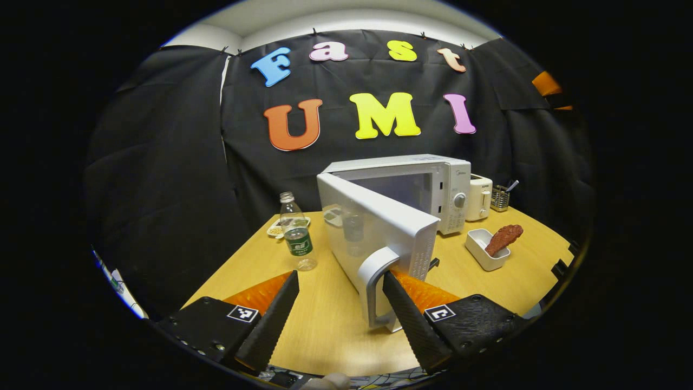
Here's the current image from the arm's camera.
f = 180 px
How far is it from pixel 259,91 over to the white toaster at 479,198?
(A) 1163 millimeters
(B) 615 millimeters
(A) 1163 millimeters

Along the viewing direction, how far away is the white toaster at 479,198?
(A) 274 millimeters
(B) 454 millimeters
(B) 454 millimeters

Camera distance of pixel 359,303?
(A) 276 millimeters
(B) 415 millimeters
(A) 276 millimeters

